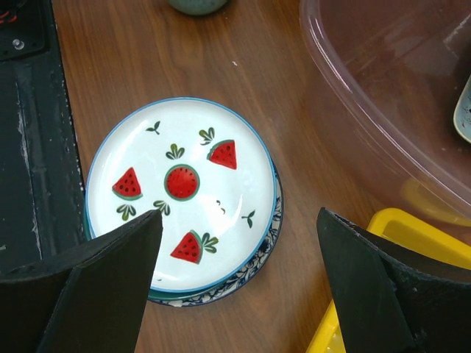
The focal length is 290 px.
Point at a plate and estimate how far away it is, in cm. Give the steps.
Location: (184, 157)
Edge pixels: (113, 130), (254, 253)
Apparent span = √((254 − 113)² + (253 − 130)²) = 187 px
True span ≈ 20.4 cm
Distance = focal length × true span ÷ apparent span = 290 × 20.4 ÷ 187 = 31.6 cm
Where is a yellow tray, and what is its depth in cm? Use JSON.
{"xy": [391, 223], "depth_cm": 27.6}
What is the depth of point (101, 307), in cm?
8.5
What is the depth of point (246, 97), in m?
0.373
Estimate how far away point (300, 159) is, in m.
0.351
